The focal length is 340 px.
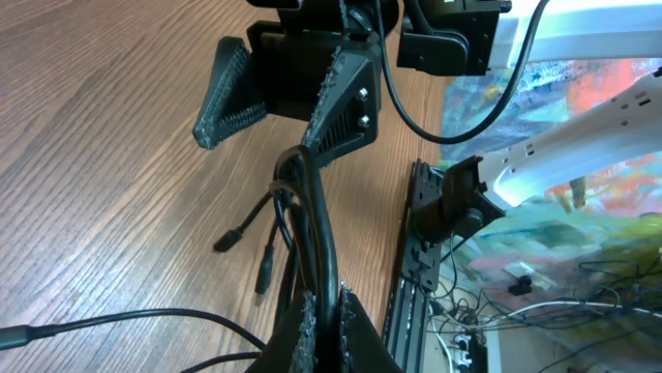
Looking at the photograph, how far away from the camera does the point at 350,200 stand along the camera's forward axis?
537 millimetres

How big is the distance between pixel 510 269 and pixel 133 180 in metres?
1.630

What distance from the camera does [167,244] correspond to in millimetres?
375

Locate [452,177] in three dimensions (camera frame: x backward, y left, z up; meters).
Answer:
(-0.463, -0.166, 0.013)

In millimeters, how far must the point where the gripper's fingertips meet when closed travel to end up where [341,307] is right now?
17

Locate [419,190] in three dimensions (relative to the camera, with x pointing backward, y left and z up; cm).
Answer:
(-59.2, -15.3, -0.5)

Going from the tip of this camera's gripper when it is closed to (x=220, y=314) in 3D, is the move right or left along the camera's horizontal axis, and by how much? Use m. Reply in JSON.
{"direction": "left", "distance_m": 0.122}

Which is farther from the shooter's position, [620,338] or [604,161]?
[620,338]

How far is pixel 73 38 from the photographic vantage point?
1.415ft

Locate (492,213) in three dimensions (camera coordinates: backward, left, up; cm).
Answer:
(-43.3, -20.8, -3.5)

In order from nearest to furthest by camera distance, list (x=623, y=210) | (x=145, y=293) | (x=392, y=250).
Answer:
1. (x=145, y=293)
2. (x=392, y=250)
3. (x=623, y=210)

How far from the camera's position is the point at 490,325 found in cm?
163.8

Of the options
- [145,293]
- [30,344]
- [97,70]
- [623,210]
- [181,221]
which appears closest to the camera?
[30,344]

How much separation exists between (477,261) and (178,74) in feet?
5.016

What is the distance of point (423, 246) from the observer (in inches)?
20.72

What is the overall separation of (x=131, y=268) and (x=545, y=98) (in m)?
1.031

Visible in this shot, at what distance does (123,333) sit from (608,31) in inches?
19.51

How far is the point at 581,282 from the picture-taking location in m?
1.465

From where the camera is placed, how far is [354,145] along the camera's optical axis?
224mm

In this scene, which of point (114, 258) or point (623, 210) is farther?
point (623, 210)

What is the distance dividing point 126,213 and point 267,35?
0.264m

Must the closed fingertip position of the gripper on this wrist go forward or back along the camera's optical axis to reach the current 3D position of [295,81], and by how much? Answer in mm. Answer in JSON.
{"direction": "forward", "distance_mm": 148}

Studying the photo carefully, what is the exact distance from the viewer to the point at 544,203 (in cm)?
121.2

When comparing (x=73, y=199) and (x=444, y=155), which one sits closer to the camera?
(x=73, y=199)

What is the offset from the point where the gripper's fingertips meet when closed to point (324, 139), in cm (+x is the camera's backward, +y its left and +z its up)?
(-10.1, 0.4, 6.1)

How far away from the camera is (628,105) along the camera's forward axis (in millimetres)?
321

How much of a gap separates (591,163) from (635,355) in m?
1.309
